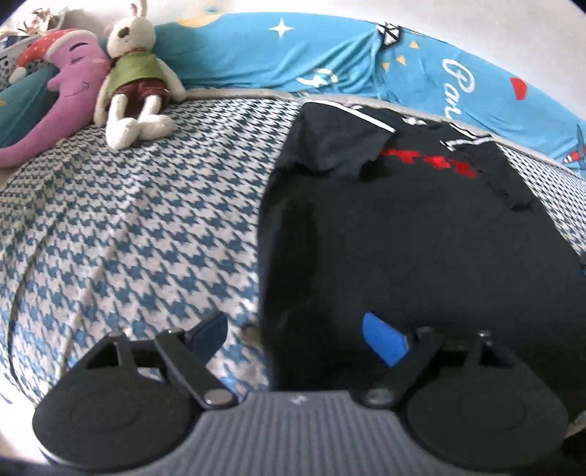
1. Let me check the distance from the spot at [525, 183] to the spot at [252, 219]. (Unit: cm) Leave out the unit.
40.5
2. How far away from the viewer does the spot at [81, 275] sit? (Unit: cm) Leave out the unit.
17.7
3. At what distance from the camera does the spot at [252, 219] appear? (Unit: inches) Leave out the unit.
9.3
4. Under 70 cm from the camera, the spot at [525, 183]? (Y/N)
Y.
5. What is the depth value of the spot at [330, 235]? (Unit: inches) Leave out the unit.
8.3
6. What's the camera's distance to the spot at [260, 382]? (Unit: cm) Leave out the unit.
14.4
